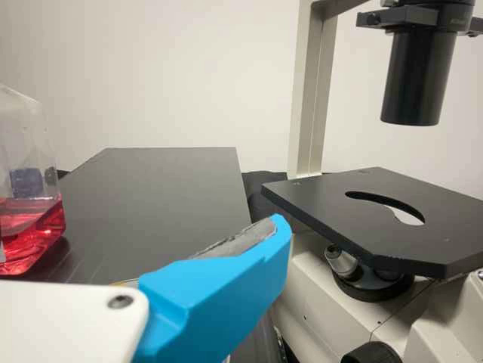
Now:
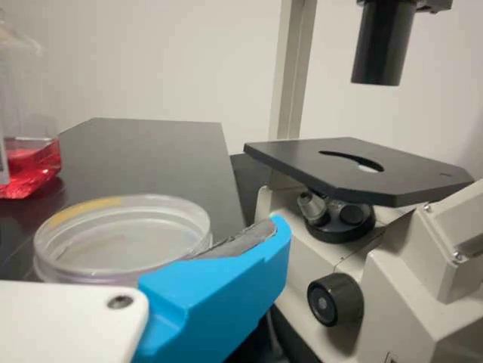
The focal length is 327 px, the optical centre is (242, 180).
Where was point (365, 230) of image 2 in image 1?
[404, 287]
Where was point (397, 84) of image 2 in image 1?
[435, 123]
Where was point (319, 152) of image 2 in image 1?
[346, 194]
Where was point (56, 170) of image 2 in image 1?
[61, 230]
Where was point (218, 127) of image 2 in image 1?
[232, 152]
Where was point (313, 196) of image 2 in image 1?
[342, 251]
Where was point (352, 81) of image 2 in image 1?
[382, 119]
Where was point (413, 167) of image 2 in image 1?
[457, 213]
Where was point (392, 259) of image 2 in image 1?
[440, 331]
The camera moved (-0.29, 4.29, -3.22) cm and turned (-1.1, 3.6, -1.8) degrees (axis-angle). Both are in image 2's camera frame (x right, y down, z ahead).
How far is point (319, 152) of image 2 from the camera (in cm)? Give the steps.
Same point in image 1: (346, 194)
Lens distortion: small
Corrected for the turn = (346, 194) rotated by (1.1, -3.6, 1.8) degrees = (323, 190)
Parallax in y = 190 − 152 = 38 px
Pixels from centre = 190 − 180 = 10 px
Depth = (focal length × move down − pixels from centre × move ahead) / parallax = (327 × 4.29 − 10 × (-3.22)) / 38 = (1402.83 − (-32.2)) / 38 = 1435.03 / 38 = 37.8 cm
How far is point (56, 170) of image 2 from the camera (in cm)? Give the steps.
Same point in image 1: (61, 230)
Lens distortion: small
Corrected for the turn = (61, 230) rotated by (1.1, -3.6, 1.8) degrees = (32, 219)
Parallax in y = 219 − 170 = 49 px
Pixels from centre = 219 − 180 = 39 px
Depth = (focal length × move down − pixels from centre × move ahead) / parallax = (327 × 4.29 − 39 × (-3.22)) / 49 = (1402.83 − (-125.58)) / 49 = 1528.41 / 49 = 31.2 cm
